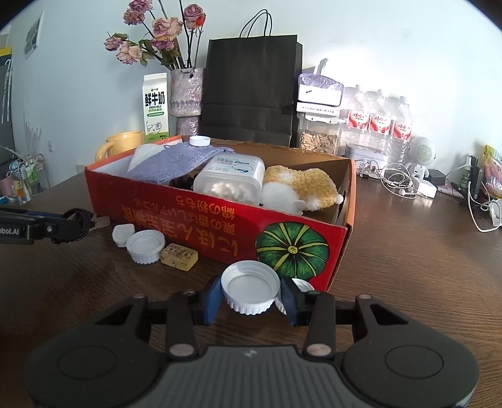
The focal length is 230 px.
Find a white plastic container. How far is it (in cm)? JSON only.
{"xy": [234, 177], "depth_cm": 21.2}
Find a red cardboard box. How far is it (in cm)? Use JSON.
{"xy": [306, 247], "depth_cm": 17.2}
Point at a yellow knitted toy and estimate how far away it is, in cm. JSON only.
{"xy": [314, 187], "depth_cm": 27.7}
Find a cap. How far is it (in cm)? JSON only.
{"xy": [197, 141], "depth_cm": 30.5}
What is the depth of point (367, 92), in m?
0.492
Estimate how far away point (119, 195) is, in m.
0.236
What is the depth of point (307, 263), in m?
0.179
